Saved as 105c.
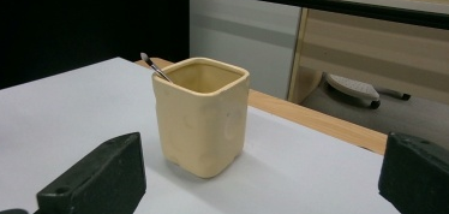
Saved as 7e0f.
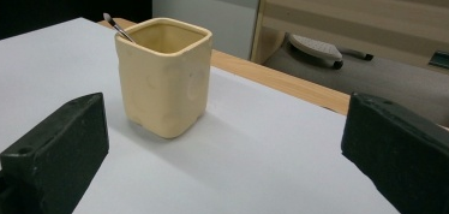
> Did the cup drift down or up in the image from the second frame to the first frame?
Down
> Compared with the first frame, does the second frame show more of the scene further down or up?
Down
